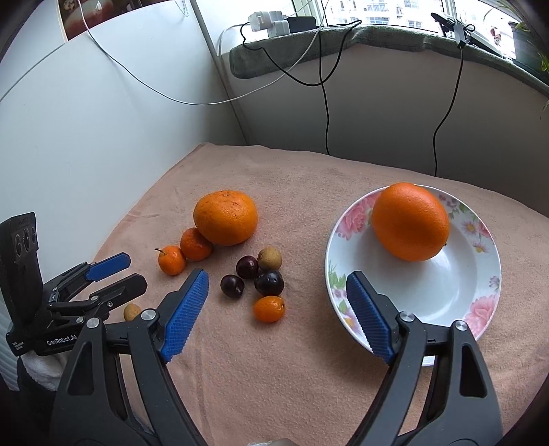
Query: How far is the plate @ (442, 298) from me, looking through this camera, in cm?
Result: The camera is 13.7 centimeters from the plate @ (442, 298).
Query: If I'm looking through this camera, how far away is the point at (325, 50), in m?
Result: Maybe 0.289 meters.
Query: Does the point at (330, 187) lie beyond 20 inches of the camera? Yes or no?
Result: No.
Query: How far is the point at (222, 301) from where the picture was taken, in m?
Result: Maybe 0.203 meters.
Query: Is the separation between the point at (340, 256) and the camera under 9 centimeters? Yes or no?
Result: No.
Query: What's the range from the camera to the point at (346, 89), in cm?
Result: 32.9 centimeters from the camera.
